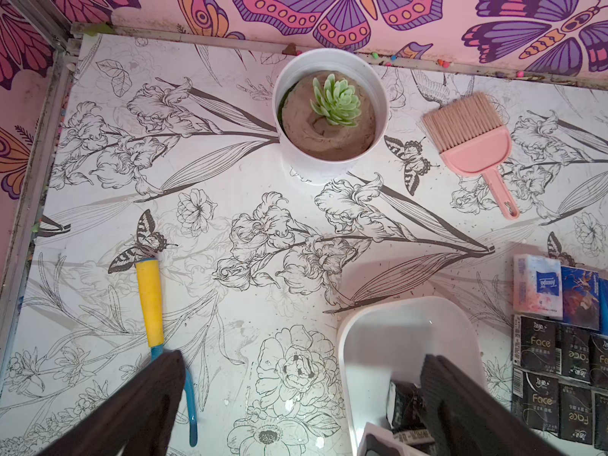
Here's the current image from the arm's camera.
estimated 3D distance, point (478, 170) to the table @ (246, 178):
36 cm
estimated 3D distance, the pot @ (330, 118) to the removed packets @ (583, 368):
45 cm
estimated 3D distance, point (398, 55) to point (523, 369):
49 cm
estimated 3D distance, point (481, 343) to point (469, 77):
40 cm
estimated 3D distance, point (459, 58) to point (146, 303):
61 cm
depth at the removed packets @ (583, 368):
34 cm
